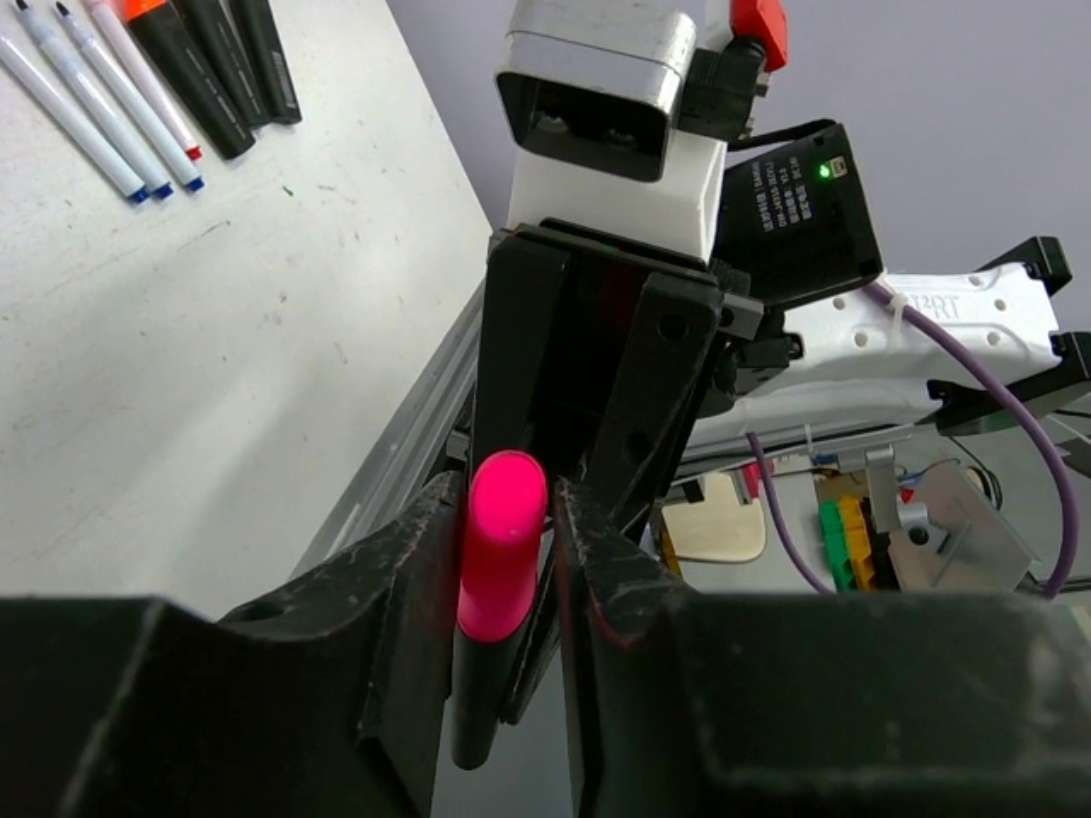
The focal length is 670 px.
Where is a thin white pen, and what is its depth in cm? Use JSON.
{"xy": [70, 118], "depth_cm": 27.6}
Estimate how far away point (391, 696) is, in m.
0.080
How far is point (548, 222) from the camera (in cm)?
19.0
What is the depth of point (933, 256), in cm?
69.0
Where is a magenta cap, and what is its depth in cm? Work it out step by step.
Location: (508, 495)
Edge pixels: (463, 541), (538, 552)
Apparent size = sqrt((538 - 463)^2 + (552 - 541)^2) = 76 px
Physical size: about 1.5 cm
Distance = focal length * physical size / apparent size = 670 * 1.5 / 76 = 13.2 cm
